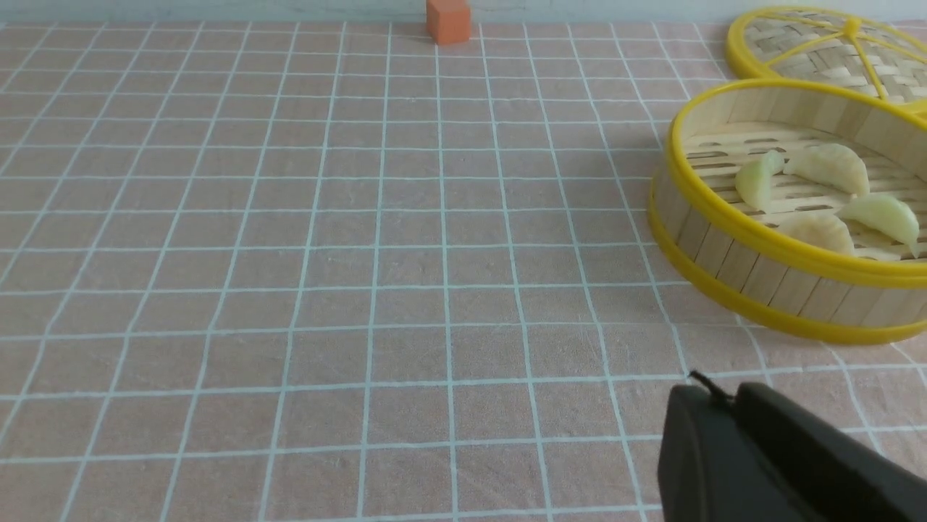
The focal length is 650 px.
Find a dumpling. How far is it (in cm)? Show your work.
Position in the image: (825, 164)
Endpoints: (825, 184), (837, 143)
Apparent span = sqrt((837 - 825)**2 + (184 - 143)**2) = 43 px
Real span ~ 3.0 cm
Distance = focal length * real span / apparent span = 650 * 3.0 / 43 = 45.3 cm
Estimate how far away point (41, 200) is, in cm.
48.5
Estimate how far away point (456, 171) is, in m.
0.529
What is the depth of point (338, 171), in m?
0.523
